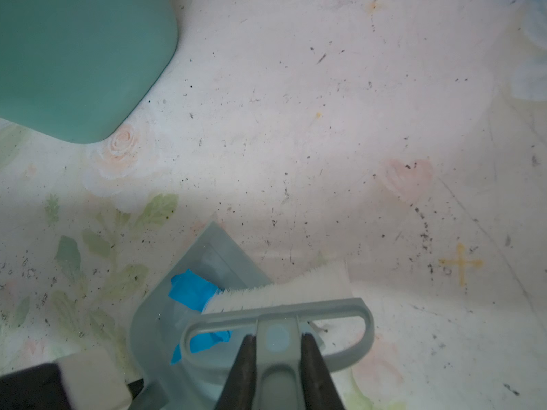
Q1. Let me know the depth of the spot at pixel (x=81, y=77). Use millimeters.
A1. Approximately 205 millimeters.

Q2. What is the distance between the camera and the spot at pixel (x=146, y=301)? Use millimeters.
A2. Approximately 206 millimeters.

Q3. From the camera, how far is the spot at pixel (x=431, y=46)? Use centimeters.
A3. Approximately 18.6 centimeters.

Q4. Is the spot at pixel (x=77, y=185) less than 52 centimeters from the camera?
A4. Yes.

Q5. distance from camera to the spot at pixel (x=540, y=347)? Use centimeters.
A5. Approximately 13.3 centimeters.

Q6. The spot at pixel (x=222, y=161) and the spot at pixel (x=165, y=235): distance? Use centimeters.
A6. Approximately 8.5 centimeters.

